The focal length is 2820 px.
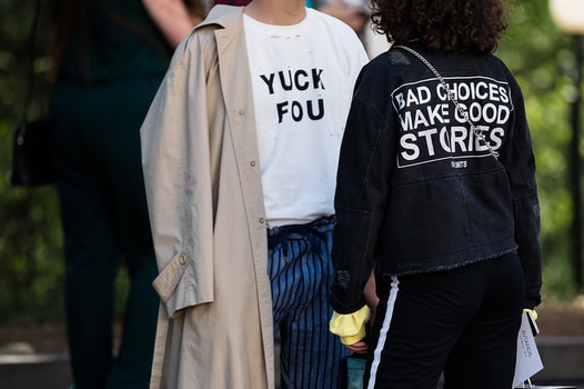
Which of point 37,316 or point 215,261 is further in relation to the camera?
point 37,316

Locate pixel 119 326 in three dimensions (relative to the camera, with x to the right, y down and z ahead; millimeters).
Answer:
(-1139, 868, 18639)

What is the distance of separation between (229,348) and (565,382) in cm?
784

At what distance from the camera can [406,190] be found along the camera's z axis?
7067mm

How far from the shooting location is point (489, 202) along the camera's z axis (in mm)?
7220

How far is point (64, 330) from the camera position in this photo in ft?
57.9

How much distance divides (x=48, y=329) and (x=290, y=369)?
10009 millimetres

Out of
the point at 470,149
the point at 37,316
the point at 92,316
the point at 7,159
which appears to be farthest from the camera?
the point at 7,159

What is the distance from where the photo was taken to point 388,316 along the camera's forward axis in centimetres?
718

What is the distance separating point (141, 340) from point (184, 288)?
4329 mm

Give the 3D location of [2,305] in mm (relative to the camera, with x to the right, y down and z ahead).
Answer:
(-2021, 772, 19762)

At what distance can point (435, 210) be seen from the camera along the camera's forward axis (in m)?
7.06

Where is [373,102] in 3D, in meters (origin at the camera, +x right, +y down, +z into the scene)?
(0.20, -0.23, 7.04)

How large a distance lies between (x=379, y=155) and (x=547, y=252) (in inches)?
1845

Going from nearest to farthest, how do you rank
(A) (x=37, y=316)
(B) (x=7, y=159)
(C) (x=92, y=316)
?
(C) (x=92, y=316) < (A) (x=37, y=316) < (B) (x=7, y=159)

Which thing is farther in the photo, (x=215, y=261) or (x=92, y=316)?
(x=92, y=316)

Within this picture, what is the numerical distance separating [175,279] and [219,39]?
0.68 meters

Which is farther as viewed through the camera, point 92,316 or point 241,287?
point 92,316

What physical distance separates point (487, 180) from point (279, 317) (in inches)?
35.8

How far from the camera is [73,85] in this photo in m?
11.9

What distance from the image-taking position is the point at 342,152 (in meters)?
7.13

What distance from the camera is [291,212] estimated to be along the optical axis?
7817 millimetres

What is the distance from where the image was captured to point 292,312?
7905 millimetres
